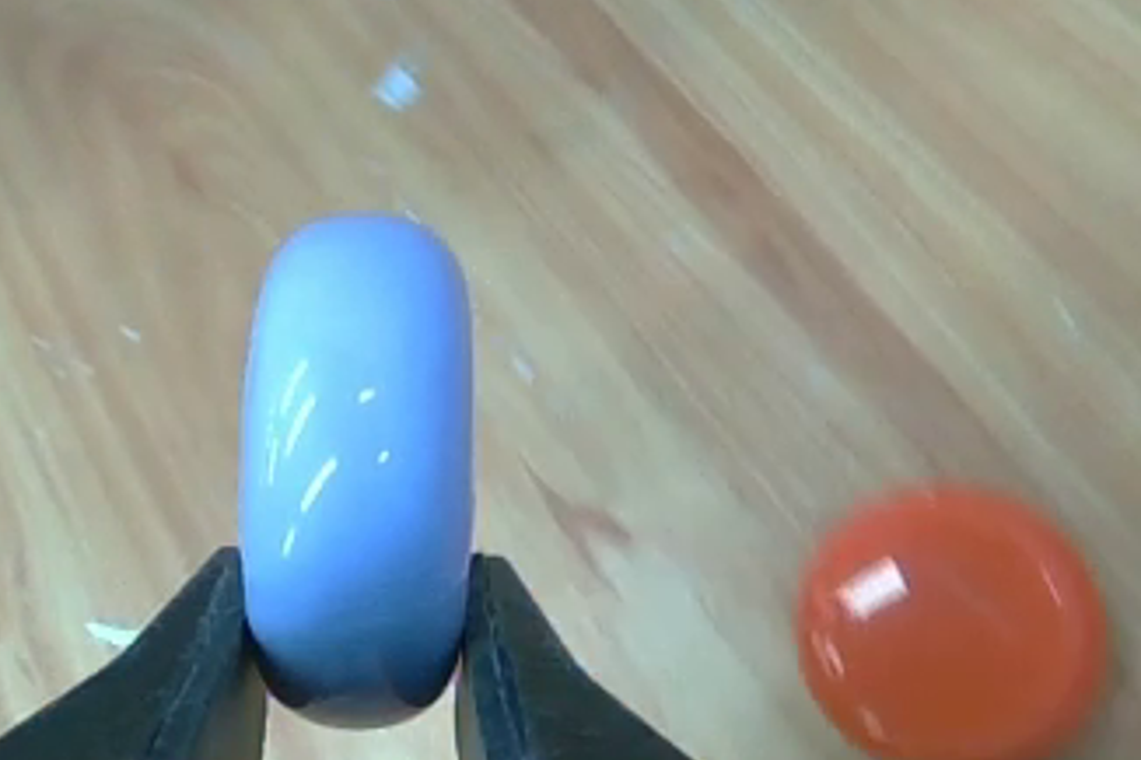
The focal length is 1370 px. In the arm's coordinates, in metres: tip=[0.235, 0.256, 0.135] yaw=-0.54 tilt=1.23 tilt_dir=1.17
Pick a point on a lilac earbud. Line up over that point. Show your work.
Lilac earbud: pixel (358, 351)
Spot straight below the gripper: (364, 590)
Gap right in the image ~ 0.012 m
Gap up in the image ~ 0.014 m
Image right, in the arm's axes = (cos(yaw), sin(yaw)) = (cos(-0.54), sin(-0.54)) = (0.858, -0.514)
Image up, in the arm's axes = (-sin(yaw), cos(yaw)) = (0.514, 0.858)
Move = gap right * image right + gap up * image up = 0.012 * (0.858, -0.514) + 0.014 * (0.514, 0.858) = (0.017, 0.006) m
Goal = tip + move = (0.235, 0.256) + (0.017, 0.006) = (0.252, 0.262) m
Length of the move = sqrt(0.017**2 + 0.006**2) = 0.018 m
Already lined up (within 0.02 m)? 0.018 < 0.02, so yes
